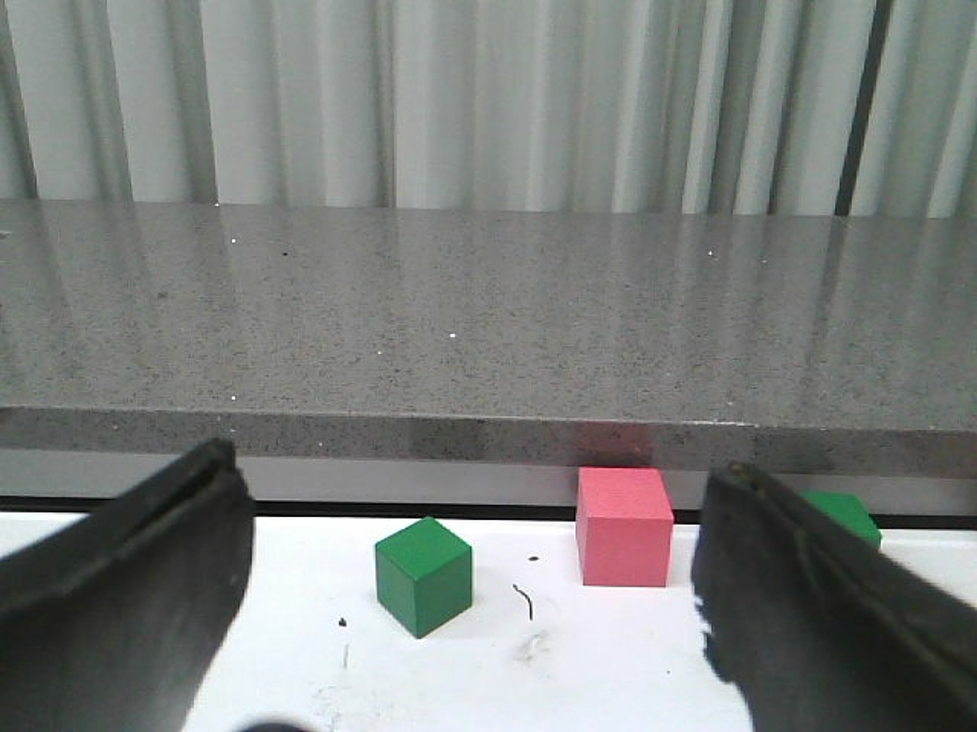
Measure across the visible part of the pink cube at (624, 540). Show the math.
True size ≈ 8.1 cm
Endpoints: (624, 468), (624, 584)
Size in the image = 584 - 468 = 116 px
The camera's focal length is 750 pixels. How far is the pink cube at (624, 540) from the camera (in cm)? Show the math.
Distance = focal length · true size / size in the image = 750 · 8.1 / 116 = 52.4 cm
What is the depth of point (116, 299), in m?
0.784
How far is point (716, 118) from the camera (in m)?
1.100
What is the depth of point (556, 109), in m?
1.095
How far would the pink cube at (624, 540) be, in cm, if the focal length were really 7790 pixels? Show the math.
Distance = focal length · true size / size in the image = 7790 · 8.1 / 116 = 544.0 cm
